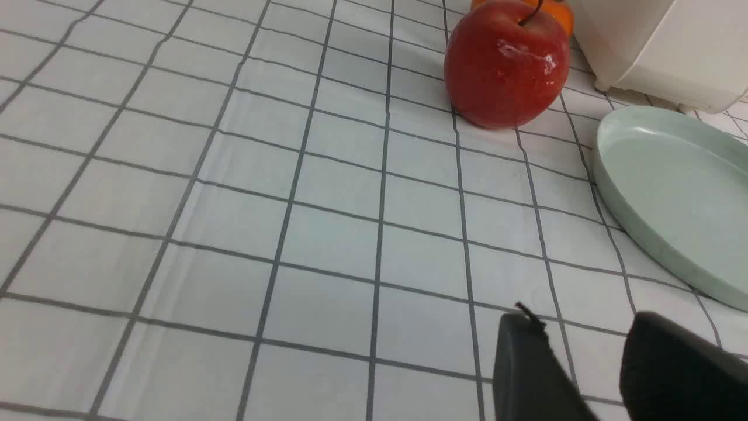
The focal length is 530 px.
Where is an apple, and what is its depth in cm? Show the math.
Location: (505, 65)
Endpoints: (445, 65), (570, 65)
Size in pixels = 570 - 445 = 125 px
Physical size ≈ 7.6 cm
Depth = focal length × physical size / size in pixels = 530 × 7.6 / 125 = 32.2 cm
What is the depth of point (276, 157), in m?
0.278
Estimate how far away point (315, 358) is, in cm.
20.5
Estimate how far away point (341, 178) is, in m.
0.282
